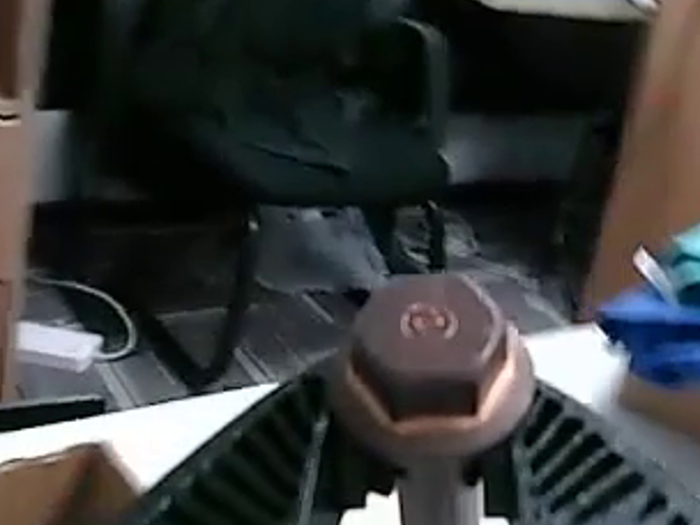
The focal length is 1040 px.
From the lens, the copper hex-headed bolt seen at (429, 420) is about 11.3 centimetres away.
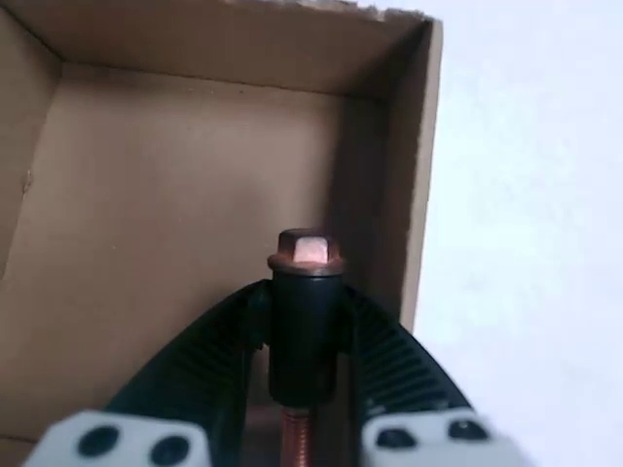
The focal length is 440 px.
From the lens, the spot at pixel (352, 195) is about 18.5 centimetres away.
